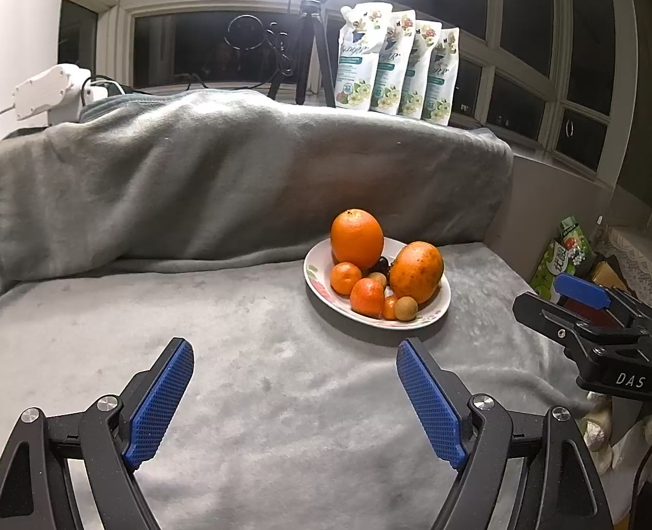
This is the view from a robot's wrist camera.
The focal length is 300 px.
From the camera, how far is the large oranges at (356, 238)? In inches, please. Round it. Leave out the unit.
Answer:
13
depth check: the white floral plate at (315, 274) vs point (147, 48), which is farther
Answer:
point (147, 48)
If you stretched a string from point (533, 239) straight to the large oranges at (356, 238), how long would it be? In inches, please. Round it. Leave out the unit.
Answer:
23
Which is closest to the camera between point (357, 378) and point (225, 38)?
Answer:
point (357, 378)
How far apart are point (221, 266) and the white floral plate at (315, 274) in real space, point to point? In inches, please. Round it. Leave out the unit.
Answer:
5
